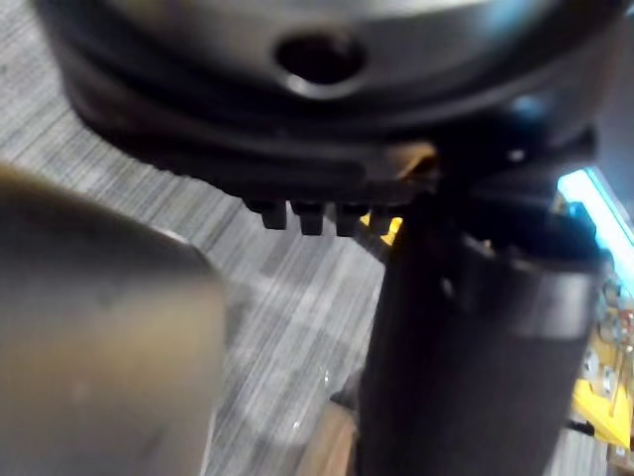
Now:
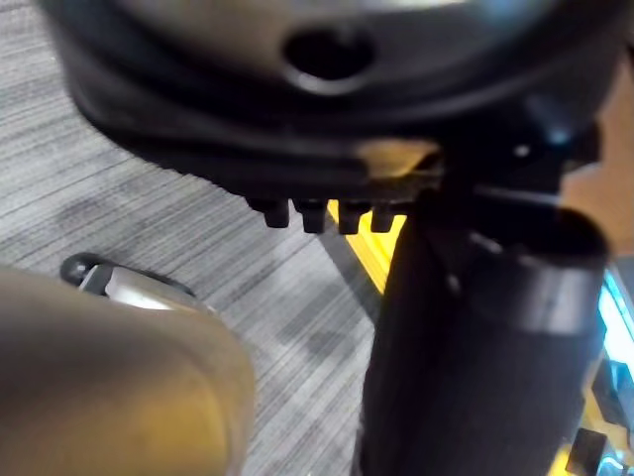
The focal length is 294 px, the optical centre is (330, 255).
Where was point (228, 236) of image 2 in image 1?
[184, 190]
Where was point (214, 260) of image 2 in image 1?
[180, 218]
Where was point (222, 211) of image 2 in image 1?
hidden
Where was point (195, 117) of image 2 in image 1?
on the gripper
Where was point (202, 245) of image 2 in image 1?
[161, 207]
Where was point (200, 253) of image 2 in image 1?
[163, 216]
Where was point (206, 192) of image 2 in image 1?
hidden
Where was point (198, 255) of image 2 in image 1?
[162, 218]
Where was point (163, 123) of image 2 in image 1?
on the gripper
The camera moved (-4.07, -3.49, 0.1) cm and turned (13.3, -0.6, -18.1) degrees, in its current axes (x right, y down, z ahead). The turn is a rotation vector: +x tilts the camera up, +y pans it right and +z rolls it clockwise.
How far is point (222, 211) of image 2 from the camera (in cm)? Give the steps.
In image 1: hidden, so can't triangulate
Depth ≈ 60.9 cm
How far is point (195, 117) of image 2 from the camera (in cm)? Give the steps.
In image 1: it moves with the camera, so can't triangulate
Depth ≈ 4.6 cm
